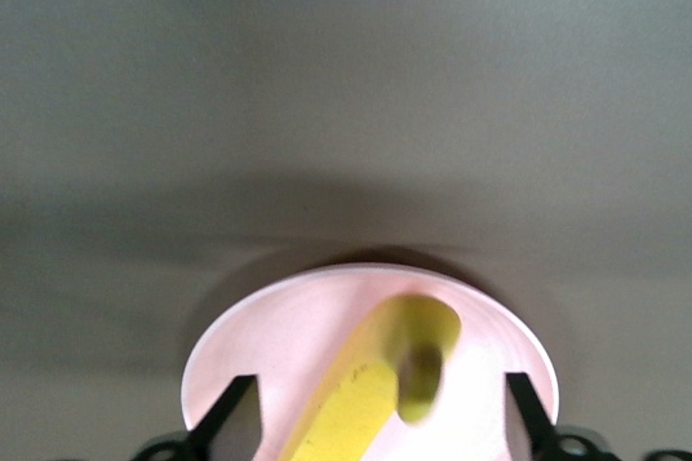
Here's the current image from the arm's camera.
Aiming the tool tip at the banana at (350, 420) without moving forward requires 1.8 cm left and 4.0 cm down.
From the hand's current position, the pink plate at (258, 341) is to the left.
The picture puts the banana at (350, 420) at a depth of 22.6 cm.
